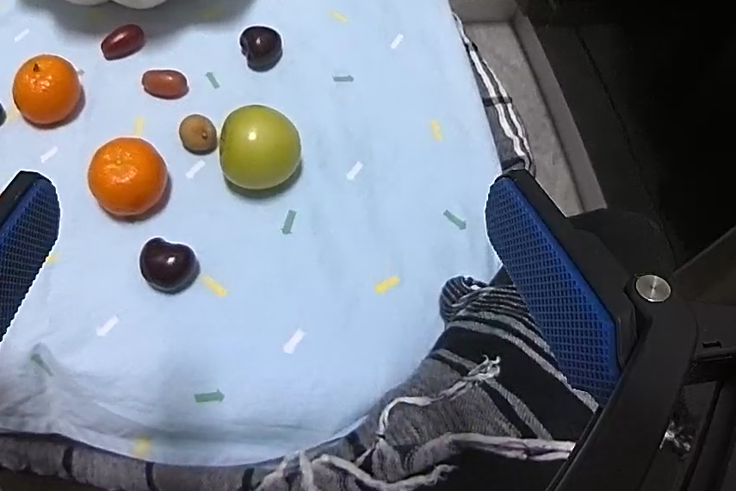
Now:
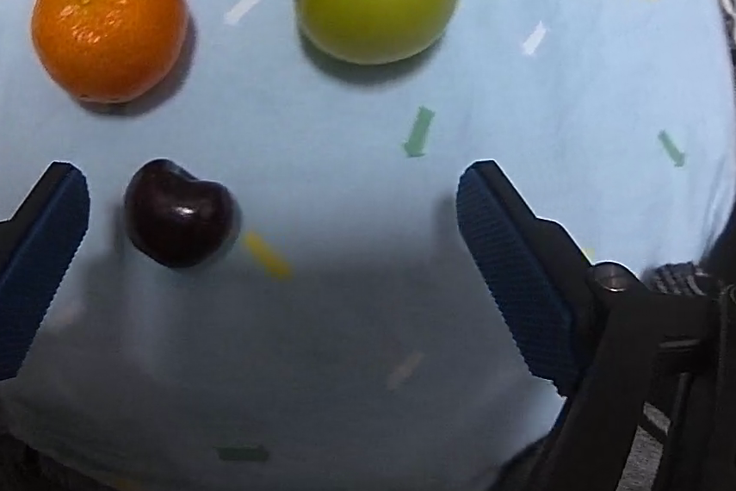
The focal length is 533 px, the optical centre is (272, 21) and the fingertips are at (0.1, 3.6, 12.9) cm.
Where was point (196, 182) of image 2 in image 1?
[174, 245]
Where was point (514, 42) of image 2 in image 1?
[342, 174]
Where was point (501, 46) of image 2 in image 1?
[334, 176]
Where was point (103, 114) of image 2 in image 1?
[126, 221]
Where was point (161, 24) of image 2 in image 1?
[155, 175]
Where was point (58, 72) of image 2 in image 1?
[103, 198]
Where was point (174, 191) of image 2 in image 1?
[164, 250]
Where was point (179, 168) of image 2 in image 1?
[166, 241]
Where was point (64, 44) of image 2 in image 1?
[108, 183]
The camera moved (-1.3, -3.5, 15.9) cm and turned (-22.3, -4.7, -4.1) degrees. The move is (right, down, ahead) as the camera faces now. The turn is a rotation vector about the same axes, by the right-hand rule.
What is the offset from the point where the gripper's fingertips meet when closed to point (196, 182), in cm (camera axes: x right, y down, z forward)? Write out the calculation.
Match in image 1: (174, 245)
Lens distortion: too large to triangulate
Depth by eye ~ 13.3 cm
Right of the camera ~ -2.0 cm
Down from the camera ~ 4.2 cm
From the fingertips = (right, down, depth) - fingertips = (-2.0, 4.2, 13.3) - (0.1, 3.6, 12.9) = (-2.1, 0.6, 0.4) cm
Between the fingers? maybe
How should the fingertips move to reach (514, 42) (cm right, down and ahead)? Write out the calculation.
Match in image 1: (342, 174)
Lens distortion: too large to triangulate
Depth by eye ~ 16.2 cm
Right of the camera ~ 7.9 cm
Down from the camera ~ 0.7 cm
From the fingertips = (right, down, depth) - fingertips = (7.9, 0.7, 16.2) - (0.1, 3.6, 12.9) = (7.8, -2.9, 3.3) cm
Between the fingers? no
